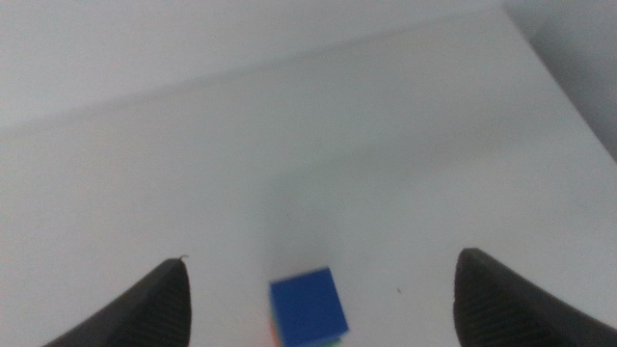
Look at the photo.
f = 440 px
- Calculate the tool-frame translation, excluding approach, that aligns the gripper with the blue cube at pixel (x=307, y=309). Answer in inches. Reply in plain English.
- Shift 0.2 inches to the left and 5.5 inches down.
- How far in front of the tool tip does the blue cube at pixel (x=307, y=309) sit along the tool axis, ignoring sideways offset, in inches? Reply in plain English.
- 6.6 inches or so.
